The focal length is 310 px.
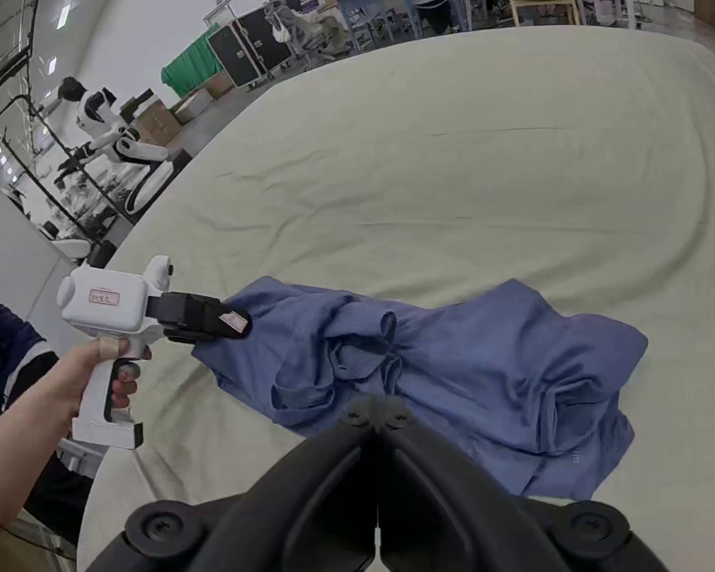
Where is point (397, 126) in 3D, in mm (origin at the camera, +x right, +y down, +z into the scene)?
(76, -312, 554)

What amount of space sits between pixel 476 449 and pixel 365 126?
24.41 inches

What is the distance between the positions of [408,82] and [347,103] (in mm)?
173

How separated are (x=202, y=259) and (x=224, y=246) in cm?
5.8

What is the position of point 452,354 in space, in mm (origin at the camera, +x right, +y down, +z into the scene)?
(74, 55, 234)

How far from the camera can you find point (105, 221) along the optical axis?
3.391 m

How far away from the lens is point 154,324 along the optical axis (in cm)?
28.9

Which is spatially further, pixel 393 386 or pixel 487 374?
pixel 393 386

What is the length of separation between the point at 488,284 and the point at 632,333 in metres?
0.150

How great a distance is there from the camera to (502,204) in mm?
345

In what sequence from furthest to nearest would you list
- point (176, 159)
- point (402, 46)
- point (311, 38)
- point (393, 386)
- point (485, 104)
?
point (311, 38) → point (176, 159) → point (402, 46) → point (485, 104) → point (393, 386)

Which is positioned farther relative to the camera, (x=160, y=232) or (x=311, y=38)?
(x=311, y=38)

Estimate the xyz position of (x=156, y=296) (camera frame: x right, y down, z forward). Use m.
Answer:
(-0.226, 0.014, 0.306)

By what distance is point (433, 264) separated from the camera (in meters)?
0.340

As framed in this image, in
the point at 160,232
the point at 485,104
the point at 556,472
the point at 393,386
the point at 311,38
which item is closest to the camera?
the point at 556,472

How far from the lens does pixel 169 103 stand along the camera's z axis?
6508 millimetres

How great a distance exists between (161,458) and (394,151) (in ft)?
1.993

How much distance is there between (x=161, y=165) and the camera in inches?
84.77

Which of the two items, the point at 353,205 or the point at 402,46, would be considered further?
the point at 402,46

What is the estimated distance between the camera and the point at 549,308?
0.753 ft

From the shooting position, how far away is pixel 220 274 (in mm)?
503

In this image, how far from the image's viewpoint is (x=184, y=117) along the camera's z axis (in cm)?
567.8

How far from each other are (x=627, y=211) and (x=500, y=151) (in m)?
0.207
